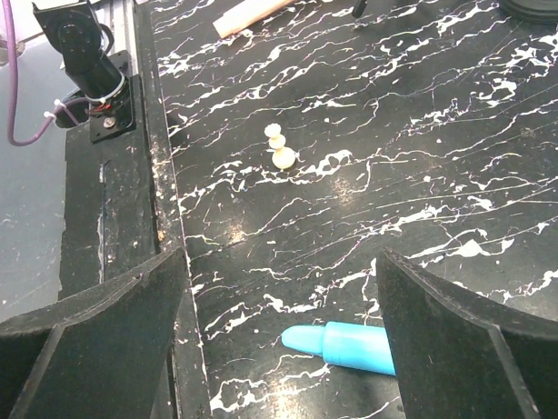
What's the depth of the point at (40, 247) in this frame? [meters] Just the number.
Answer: 0.437
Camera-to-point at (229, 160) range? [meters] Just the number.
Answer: 0.428
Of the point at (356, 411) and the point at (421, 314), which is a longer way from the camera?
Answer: point at (356, 411)
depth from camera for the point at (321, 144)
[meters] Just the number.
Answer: 0.403
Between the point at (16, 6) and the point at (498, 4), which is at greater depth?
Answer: point at (16, 6)
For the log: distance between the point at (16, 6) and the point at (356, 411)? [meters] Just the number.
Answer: 0.900
